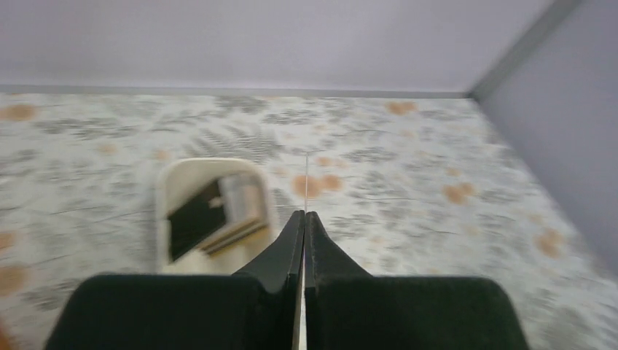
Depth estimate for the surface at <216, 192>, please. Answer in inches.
12.0 in
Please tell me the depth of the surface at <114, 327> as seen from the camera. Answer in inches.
1.2 in
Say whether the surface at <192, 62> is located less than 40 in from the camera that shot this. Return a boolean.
true
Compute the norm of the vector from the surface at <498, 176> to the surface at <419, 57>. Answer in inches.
10.8 in
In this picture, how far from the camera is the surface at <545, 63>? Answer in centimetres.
63.8 cm
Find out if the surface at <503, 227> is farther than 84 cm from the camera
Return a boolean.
false
